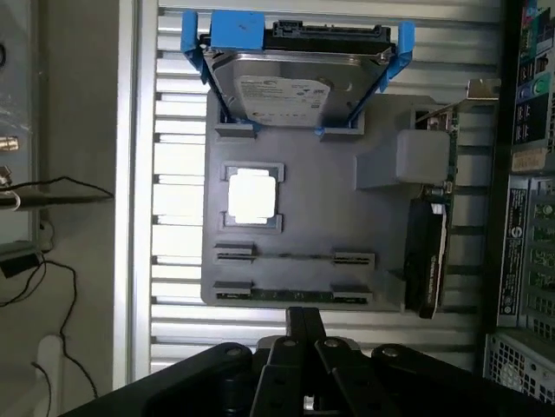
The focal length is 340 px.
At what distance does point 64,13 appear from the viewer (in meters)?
1.141

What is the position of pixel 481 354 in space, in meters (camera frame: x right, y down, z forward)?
(0.202, 0.139, 0.332)

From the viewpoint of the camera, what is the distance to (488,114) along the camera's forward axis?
1.076ft

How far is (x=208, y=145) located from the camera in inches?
12.73

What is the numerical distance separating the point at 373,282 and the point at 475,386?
249 mm

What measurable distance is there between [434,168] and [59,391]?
4.936 feet

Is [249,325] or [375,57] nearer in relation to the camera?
[375,57]

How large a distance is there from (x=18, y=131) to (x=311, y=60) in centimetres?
121.3

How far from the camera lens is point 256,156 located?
32.2cm

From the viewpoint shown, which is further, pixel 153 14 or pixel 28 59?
pixel 28 59

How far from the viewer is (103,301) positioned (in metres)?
1.208

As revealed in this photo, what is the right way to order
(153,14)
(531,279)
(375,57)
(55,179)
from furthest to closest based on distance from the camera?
1. (55,179)
2. (153,14)
3. (531,279)
4. (375,57)

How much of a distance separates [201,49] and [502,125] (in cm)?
28.2

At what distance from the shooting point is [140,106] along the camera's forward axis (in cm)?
33.3

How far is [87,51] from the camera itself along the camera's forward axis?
3.749 ft

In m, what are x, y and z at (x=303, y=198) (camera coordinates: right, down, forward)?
(0.026, -0.013, 0.324)

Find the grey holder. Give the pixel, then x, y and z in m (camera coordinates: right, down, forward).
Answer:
[321,208], at (0.042, -0.003, 0.324)

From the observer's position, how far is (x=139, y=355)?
0.339 metres
